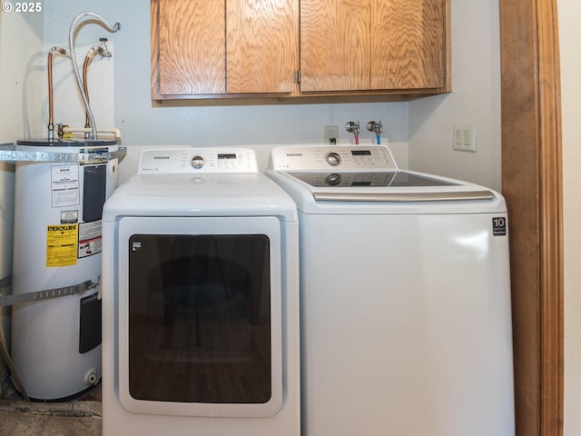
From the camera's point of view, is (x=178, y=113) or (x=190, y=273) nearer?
(x=190, y=273)

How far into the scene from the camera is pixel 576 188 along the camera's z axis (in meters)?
1.14

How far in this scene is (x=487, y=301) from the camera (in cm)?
113

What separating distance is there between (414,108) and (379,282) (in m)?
1.30

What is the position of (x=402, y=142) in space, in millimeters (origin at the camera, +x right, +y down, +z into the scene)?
(646, -437, 2148)

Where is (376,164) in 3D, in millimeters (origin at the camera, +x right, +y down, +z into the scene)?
(424, -263, 1845)

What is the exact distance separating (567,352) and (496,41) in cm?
109

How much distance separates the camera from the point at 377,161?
185 centimetres

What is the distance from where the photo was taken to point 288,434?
3.69 ft

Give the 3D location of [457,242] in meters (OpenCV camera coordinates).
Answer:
(0.50, 0.07, 1.12)

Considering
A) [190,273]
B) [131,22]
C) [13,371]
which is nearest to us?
[190,273]

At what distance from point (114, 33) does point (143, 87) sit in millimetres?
316

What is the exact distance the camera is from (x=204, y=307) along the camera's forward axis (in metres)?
1.11

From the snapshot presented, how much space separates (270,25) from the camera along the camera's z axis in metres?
1.68

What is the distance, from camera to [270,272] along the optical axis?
1.11 m

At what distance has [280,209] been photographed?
1.11 meters

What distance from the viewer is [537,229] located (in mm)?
1139

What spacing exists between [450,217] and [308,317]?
1.71ft

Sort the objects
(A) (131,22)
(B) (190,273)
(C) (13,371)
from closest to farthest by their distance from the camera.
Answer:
(B) (190,273), (C) (13,371), (A) (131,22)

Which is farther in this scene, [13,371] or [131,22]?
[131,22]

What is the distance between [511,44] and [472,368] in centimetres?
105

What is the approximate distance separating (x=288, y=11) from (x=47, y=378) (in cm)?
193

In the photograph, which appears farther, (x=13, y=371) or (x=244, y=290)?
(x=13, y=371)
